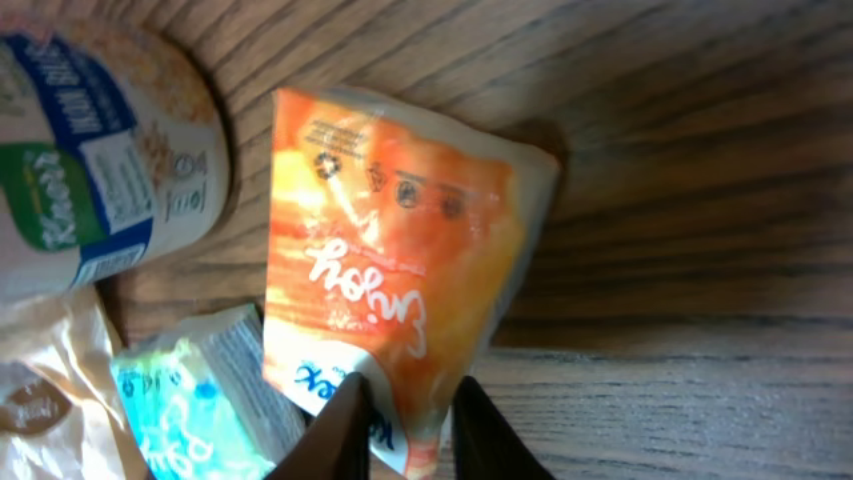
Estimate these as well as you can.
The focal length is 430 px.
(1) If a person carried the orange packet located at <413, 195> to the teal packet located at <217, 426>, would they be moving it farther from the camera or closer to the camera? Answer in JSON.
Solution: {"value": "farther"}
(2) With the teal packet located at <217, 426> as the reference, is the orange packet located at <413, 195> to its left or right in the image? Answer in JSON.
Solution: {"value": "right"}
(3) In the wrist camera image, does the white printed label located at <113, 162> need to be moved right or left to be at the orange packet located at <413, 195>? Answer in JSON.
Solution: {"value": "right"}
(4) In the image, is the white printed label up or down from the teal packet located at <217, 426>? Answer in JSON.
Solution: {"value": "up"}
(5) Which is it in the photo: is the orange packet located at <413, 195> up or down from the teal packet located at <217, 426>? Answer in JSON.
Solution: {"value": "up"}
